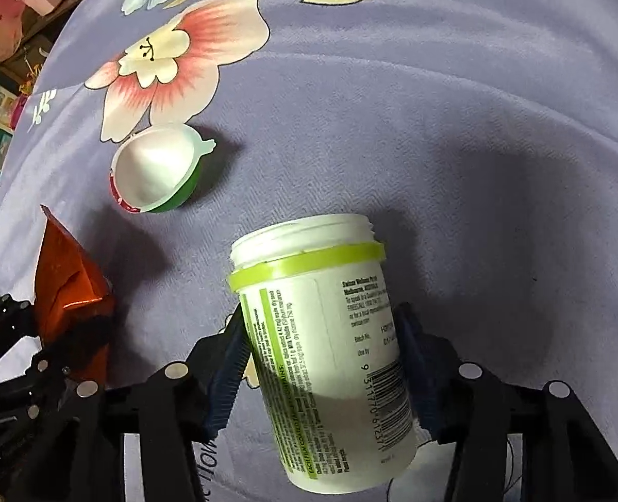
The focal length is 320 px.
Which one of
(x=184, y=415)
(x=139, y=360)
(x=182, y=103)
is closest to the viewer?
(x=184, y=415)

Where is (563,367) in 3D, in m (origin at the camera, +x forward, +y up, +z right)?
(0.104, -0.057, 0.116)

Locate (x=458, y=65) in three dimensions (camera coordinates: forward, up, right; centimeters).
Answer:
(13.5, 10.0, 8.0)

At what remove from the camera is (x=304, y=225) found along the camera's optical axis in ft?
0.30

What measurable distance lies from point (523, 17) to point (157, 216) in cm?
25.7

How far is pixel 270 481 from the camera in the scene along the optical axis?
0.419 ft

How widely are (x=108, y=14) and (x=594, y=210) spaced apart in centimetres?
51.8

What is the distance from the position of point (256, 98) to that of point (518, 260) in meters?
0.16

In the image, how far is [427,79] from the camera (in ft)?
0.46

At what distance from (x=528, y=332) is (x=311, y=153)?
133 mm

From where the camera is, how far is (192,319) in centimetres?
15.2

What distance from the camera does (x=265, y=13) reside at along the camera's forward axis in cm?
15.3

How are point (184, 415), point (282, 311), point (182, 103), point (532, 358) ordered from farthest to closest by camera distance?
point (182, 103) → point (532, 358) → point (282, 311) → point (184, 415)

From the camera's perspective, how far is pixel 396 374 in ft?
0.30

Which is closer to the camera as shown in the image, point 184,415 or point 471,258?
point 184,415

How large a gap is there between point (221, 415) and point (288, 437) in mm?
25

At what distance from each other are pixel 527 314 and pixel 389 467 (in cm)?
8.8

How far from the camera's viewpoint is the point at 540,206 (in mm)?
118

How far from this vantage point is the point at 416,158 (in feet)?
0.45

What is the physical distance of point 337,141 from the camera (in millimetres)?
148

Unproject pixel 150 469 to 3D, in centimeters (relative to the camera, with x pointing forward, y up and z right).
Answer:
(4.6, -4.4, -3.2)

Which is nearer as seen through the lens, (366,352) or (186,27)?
(366,352)

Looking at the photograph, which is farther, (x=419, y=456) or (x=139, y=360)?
(x=139, y=360)
